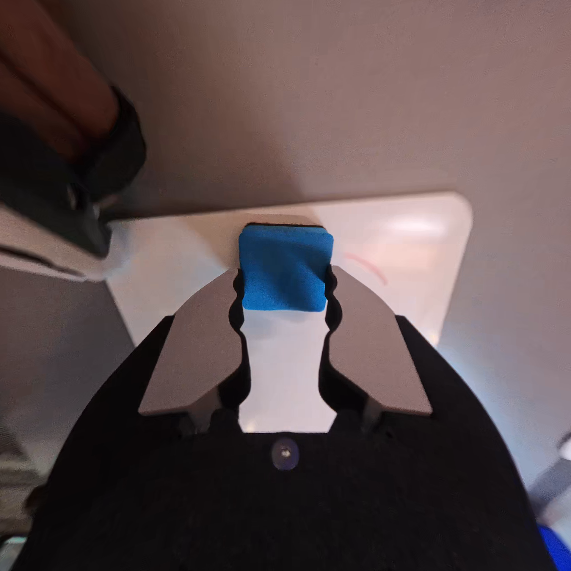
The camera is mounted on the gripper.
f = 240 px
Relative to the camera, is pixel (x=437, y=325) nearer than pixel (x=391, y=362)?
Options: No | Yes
No
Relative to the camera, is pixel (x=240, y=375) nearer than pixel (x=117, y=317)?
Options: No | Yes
Yes
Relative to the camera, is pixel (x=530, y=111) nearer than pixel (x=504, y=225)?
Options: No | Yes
Yes
